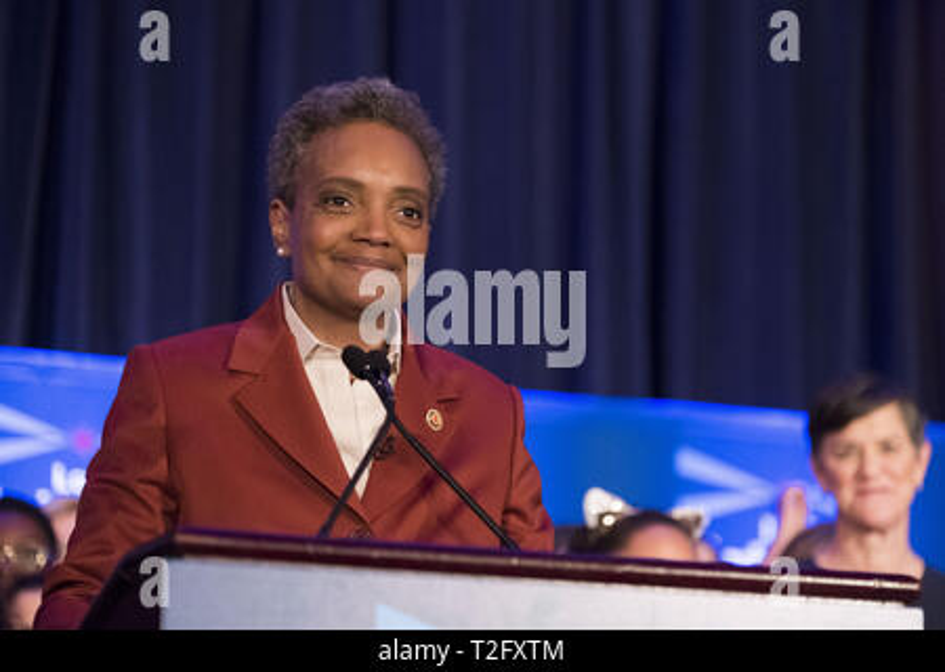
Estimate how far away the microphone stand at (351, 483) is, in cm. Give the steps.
Edge pixels: (391, 417), (321, 537)
Real size across the view ≈ 11.9 cm
Size in pixels = sqrt((391 - 321)^2 + (537 - 417)^2) = 139 px
Focal length ≈ 5980 px
Depth = focal length * real size / size in pixels = 5980 * 11.9 / 139 = 512.0 cm
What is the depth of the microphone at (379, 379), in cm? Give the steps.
Edge pixels: (370, 349), (505, 548)
Real size across the view ≈ 21.0 cm
Size in pixels = sqrt((505 - 370)^2 + (548 - 349)^2) = 240 px
Depth = focal length * real size / size in pixels = 5980 * 21.0 / 240 = 523.2 cm
